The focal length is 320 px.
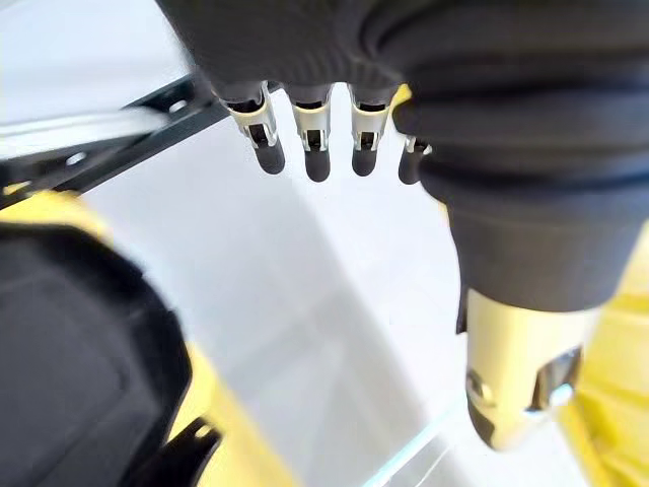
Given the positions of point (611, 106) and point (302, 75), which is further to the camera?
point (302, 75)

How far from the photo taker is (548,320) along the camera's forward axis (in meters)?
0.07

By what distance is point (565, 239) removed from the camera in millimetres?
54

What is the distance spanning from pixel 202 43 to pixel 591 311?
103 mm

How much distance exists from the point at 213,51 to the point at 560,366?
0.11 m

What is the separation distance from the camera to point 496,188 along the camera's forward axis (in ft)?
0.18

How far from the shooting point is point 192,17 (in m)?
0.07

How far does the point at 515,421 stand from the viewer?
8.0cm

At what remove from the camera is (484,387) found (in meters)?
0.08

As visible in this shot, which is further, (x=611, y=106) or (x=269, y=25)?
(x=269, y=25)

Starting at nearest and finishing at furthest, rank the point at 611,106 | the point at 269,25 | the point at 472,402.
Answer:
1. the point at 611,106
2. the point at 269,25
3. the point at 472,402

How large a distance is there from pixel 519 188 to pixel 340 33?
43 millimetres

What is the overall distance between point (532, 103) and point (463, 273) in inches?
1.51

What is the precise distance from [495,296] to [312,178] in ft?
0.54

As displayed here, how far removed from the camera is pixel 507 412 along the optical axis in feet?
0.26

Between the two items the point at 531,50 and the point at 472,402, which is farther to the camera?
the point at 472,402

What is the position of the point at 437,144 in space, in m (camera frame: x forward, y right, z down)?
(0.062, 0.021, -0.023)

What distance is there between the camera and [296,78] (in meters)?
0.08

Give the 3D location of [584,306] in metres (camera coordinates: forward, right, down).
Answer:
(0.062, 0.050, 0.009)

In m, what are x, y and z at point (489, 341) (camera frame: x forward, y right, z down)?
(0.074, 0.037, 0.018)

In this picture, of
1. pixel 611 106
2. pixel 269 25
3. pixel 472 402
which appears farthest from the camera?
pixel 472 402

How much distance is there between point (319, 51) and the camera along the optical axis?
0.219 feet

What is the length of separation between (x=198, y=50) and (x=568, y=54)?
0.08m
